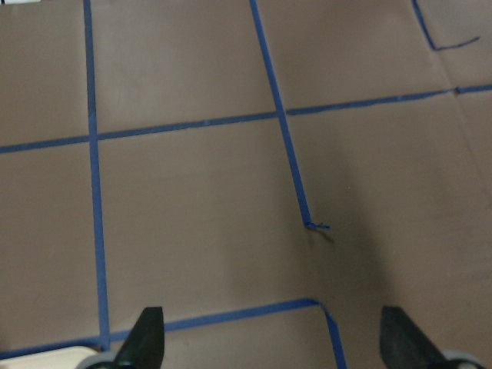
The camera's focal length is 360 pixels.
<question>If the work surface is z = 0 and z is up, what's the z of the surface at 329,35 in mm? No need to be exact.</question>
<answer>0</answer>
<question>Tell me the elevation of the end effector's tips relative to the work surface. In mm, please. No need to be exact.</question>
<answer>241</answer>
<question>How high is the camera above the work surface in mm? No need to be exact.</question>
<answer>410</answer>
